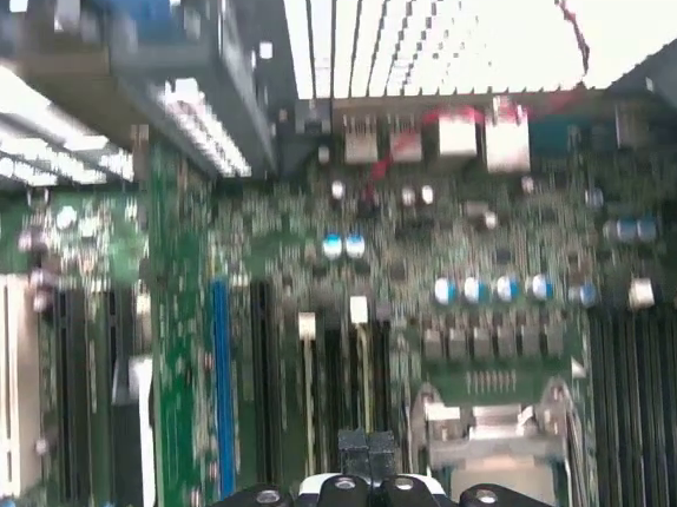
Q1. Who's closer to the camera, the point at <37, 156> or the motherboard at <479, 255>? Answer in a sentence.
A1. The point at <37, 156> is the nearer one.

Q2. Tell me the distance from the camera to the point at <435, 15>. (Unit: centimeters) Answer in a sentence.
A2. I'd estimate 11.8 cm.

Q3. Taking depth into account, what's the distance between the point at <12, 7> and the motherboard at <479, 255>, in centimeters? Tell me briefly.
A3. Around 17.4 cm.

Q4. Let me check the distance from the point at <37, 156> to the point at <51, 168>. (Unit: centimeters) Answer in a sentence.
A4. The distance is about 1.5 cm.

